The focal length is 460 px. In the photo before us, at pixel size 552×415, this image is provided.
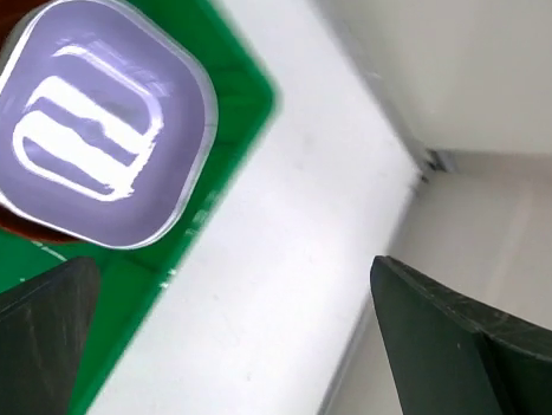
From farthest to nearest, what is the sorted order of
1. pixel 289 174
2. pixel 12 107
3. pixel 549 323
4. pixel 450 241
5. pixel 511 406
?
pixel 450 241, pixel 549 323, pixel 289 174, pixel 12 107, pixel 511 406

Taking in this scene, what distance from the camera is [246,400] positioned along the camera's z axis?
21.12 inches

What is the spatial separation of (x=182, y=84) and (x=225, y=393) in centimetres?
34.1

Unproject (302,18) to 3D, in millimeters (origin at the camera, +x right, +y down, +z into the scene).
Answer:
(27, -200, 493)

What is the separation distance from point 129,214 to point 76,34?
125 mm

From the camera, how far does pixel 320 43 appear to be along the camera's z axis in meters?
0.52

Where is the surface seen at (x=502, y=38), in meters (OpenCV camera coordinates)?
(0.233, -0.174, 0.488)

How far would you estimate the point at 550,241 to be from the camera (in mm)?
671

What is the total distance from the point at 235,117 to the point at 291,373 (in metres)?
0.35

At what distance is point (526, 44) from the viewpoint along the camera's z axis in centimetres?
48.2

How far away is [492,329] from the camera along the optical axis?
8.8 centimetres

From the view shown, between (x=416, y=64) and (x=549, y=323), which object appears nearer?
(x=416, y=64)

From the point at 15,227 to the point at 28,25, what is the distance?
0.415ft

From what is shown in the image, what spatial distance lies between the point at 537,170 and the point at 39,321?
735 millimetres

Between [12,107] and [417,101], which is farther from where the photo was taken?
[417,101]

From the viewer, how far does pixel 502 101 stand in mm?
574

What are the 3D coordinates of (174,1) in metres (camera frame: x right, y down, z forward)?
(-0.077, -0.155, 0.345)

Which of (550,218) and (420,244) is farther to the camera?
(420,244)

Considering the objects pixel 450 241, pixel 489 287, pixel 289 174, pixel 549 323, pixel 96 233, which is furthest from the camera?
pixel 450 241

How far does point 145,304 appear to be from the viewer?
0.34 meters

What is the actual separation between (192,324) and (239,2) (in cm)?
31.0

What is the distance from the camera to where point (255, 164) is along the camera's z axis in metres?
0.48

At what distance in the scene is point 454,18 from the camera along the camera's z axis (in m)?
0.49
